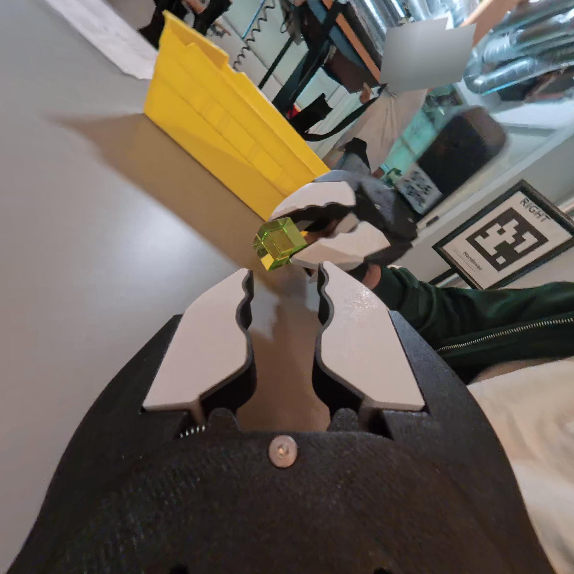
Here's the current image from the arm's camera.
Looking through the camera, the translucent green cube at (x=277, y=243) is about 15 centimeters away.
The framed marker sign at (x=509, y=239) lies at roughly 78 centimeters from the camera.
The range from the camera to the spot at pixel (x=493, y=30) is 218 centimeters.
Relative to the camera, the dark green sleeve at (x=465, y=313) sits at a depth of 38 centimeters.
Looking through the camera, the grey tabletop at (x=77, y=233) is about 15 centimeters away.
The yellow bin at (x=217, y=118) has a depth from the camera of 29 centimeters.
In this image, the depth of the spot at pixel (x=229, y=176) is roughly 33 centimeters.
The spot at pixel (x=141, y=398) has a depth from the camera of 6 centimeters.
